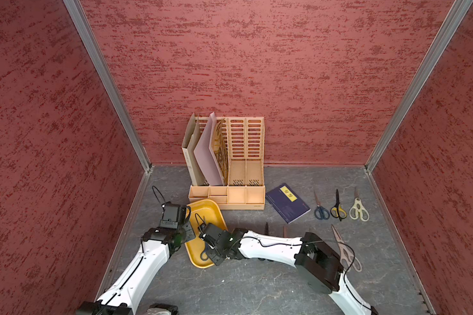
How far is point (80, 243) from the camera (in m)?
0.781
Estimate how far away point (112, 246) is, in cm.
98.2
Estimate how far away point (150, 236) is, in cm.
59.0
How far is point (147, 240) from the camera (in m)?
0.576
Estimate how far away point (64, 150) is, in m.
0.711
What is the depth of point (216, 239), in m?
0.705
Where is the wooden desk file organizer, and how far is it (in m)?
(244, 188), 1.022 m
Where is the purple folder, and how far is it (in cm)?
(203, 152), 95.7 cm
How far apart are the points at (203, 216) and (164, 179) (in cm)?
35.9
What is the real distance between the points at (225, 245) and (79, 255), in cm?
51.7
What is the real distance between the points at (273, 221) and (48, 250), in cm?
76.4
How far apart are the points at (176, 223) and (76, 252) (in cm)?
39.5
